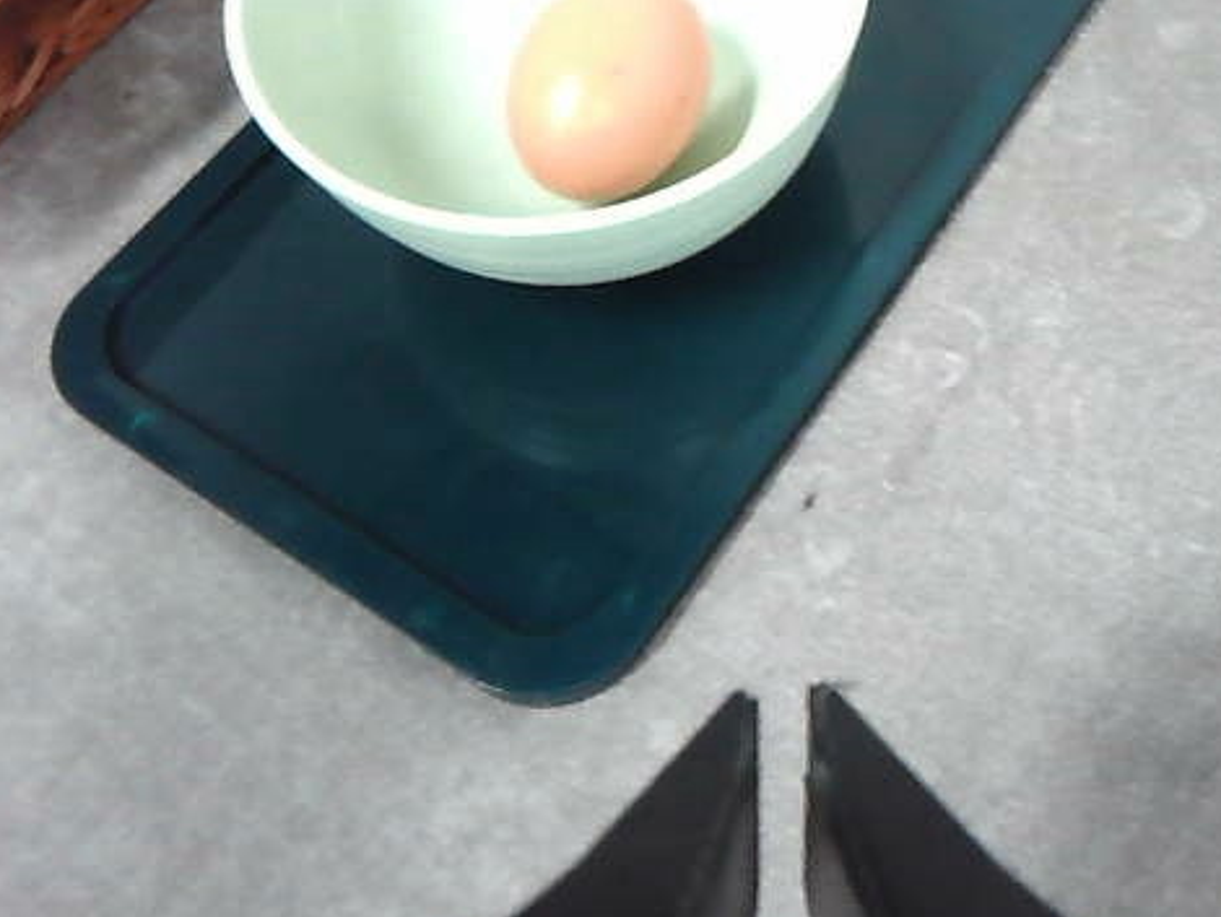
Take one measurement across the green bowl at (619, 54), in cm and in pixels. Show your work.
Physical size ≈ 12.5 cm
Edge pixels: (229, 54), (848, 54)
Size in pixels = 848 - 229 = 619 px
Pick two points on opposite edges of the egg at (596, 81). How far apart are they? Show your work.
Physical size ≈ 4.2 cm
Edge pixels: (516, 61), (702, 108)
Size in pixels = sqrt((702 - 516)^2 + (108 - 61)^2) = 192 px
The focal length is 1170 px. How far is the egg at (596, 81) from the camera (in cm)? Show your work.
Distance from the camera = focal length * physical size / size in pixels = 1170 * 4.2 / 192 = 25.6 cm
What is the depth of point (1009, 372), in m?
0.274
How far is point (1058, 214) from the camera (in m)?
0.291
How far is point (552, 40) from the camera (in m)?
0.260
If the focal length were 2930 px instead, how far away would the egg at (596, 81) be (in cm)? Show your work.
Distance from the camera = focal length * physical size / size in pixels = 2930 * 4.2 / 192 = 64.1 cm
